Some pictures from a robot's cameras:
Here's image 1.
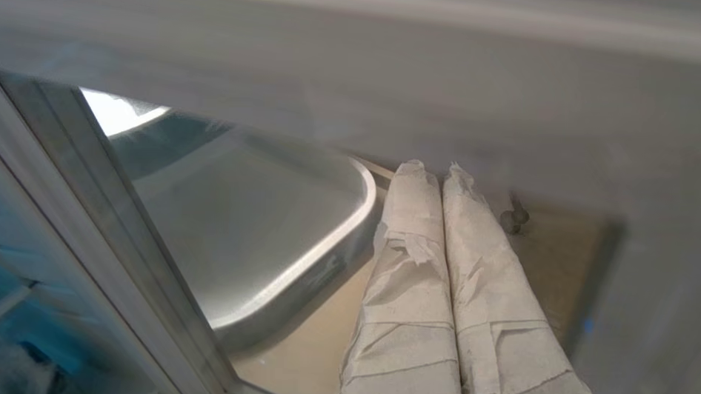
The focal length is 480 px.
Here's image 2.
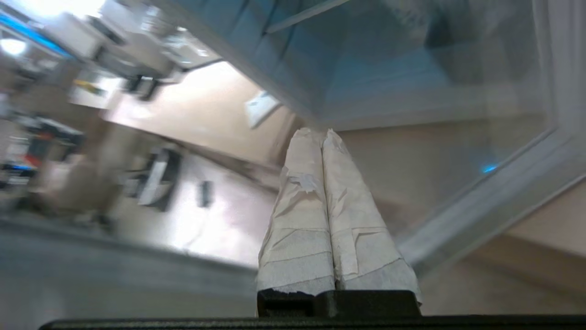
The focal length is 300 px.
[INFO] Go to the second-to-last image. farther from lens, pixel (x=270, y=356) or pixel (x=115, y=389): Pixel (x=270, y=356)
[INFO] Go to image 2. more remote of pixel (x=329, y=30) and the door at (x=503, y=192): Pixel (x=329, y=30)
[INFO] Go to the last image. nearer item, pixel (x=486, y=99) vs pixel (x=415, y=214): Pixel (x=486, y=99)
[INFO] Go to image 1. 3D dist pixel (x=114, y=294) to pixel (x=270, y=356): 0.26 meters
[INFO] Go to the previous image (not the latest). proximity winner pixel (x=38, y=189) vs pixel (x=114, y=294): Pixel (x=38, y=189)
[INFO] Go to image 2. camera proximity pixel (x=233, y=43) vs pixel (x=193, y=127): Pixel (x=233, y=43)
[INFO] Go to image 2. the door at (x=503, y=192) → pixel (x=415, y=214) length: 0.10 meters
